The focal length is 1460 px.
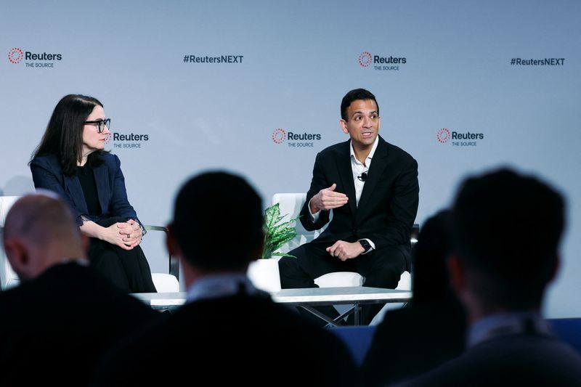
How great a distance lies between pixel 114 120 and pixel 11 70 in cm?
88

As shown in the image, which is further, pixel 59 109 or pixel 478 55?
pixel 478 55

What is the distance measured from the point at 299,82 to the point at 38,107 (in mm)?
2138

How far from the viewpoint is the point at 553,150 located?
483 inches

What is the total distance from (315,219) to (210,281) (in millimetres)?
6857

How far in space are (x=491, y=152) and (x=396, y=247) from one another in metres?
3.76

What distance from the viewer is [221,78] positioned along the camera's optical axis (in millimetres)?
11477

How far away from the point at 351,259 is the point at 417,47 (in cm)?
362

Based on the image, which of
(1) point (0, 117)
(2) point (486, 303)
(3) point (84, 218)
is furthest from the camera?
(1) point (0, 117)

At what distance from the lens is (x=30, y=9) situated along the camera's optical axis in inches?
428

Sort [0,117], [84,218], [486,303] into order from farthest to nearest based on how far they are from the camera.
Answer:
[0,117] → [84,218] → [486,303]

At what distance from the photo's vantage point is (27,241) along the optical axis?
8.57 ft

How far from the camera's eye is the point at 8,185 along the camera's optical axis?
35.3ft

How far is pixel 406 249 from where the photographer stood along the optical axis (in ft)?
28.6

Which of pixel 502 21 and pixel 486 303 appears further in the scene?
pixel 502 21

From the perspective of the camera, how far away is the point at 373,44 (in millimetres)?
11852

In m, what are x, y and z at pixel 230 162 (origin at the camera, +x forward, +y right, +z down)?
(11.59, -0.48, -0.25)

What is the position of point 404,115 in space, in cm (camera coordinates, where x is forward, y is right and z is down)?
(1198, 94, -64)

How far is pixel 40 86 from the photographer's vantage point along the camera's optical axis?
10.9 m

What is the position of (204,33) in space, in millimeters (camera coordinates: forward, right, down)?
(11383, -672, -1253)

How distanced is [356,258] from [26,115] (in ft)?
10.9

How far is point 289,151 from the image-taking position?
1176 centimetres

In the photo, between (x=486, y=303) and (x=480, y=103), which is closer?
(x=486, y=303)
